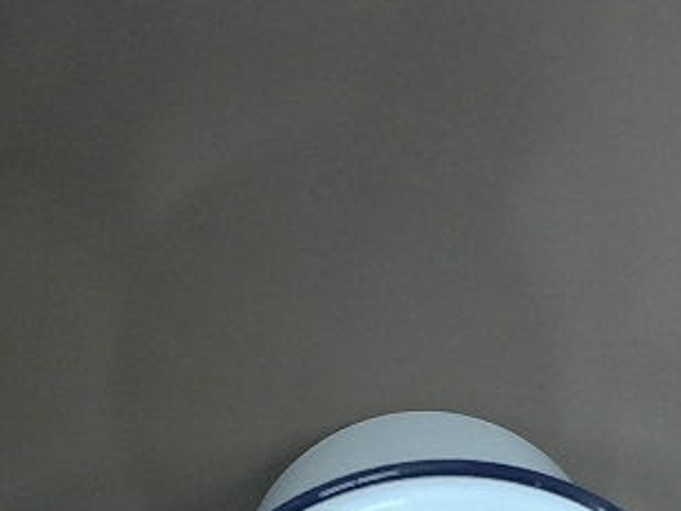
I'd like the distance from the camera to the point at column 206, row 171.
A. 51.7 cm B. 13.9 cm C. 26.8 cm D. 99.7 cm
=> C
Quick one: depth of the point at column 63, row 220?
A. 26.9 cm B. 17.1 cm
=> A
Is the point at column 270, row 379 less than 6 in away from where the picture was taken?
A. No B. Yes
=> A
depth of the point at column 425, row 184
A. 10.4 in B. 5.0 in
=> A
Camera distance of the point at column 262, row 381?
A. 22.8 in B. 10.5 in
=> B
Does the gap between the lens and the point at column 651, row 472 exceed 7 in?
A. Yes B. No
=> A
